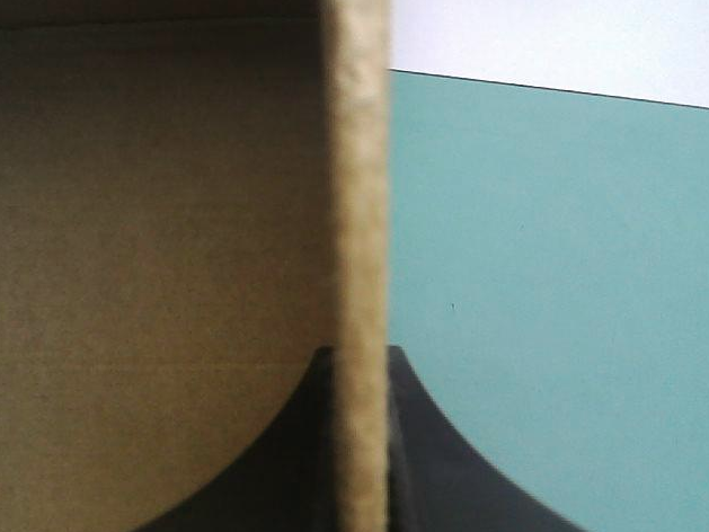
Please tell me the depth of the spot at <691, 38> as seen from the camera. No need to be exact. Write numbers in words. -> nineteen inches
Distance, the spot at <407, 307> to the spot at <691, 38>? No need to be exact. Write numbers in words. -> thirteen inches
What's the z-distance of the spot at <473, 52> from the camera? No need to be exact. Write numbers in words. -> twenty inches
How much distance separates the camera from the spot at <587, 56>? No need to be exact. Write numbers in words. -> nineteen inches
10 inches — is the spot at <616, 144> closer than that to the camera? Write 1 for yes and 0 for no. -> 0
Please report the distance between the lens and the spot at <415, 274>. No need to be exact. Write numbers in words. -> seventeen inches
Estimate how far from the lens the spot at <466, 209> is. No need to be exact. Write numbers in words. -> eighteen inches
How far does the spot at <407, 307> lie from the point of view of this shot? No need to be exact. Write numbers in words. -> seventeen inches
